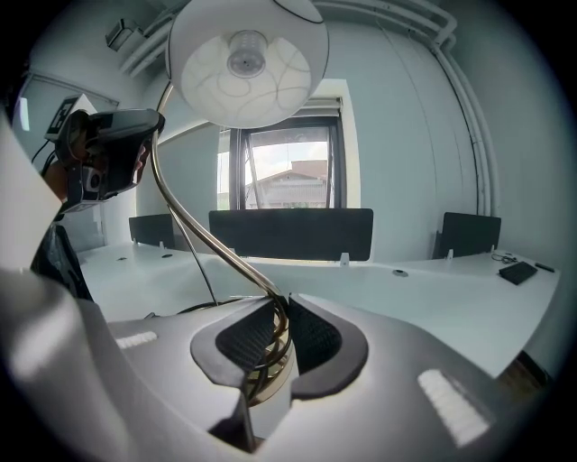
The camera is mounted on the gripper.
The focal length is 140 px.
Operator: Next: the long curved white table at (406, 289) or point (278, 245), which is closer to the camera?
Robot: Closer: the long curved white table at (406, 289)
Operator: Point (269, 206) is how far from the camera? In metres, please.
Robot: 0.990 metres or so.
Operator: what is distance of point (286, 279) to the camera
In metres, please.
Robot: Roughly 0.478 metres from the viewpoint.
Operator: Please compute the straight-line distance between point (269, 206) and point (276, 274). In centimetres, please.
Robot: Around 60.0 centimetres, point to point.
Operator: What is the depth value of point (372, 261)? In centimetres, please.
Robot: 61.2 centimetres.
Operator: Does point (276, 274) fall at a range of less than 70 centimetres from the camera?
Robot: yes
